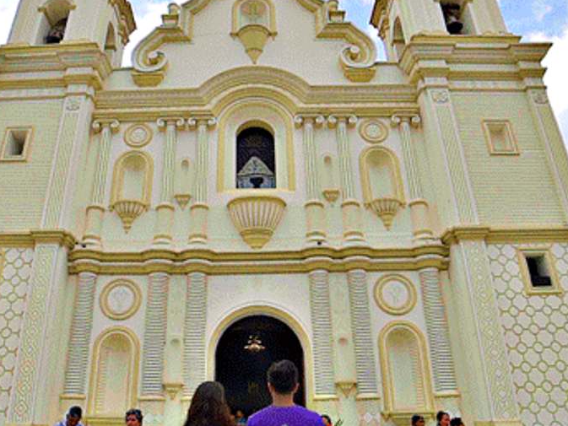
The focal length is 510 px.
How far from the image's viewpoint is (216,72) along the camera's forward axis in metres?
15.8

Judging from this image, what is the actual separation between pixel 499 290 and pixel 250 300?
6.09 meters

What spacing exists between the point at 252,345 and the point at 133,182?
5705mm

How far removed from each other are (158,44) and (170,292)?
27.8 feet

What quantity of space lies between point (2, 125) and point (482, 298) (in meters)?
13.9

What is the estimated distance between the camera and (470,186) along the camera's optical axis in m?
13.4

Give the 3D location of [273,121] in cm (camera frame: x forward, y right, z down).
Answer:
(1539, -33, -279)

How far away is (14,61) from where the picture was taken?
1554 cm

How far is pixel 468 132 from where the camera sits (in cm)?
1440

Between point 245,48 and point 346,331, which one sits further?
point 245,48

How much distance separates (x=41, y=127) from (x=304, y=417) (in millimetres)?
14085

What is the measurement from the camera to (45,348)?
456 inches

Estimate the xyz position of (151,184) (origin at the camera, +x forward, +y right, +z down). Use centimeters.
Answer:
(1425, -370, -81)

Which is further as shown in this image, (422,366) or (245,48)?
(245,48)

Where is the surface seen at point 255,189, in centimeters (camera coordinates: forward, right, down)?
(1418, -79, -66)

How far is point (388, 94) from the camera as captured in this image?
50.5 feet

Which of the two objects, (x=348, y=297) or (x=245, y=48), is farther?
(x=245, y=48)

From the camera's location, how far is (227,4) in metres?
17.4

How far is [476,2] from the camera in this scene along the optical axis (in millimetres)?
17163

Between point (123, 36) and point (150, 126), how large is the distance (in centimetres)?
660

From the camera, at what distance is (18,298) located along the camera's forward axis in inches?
482
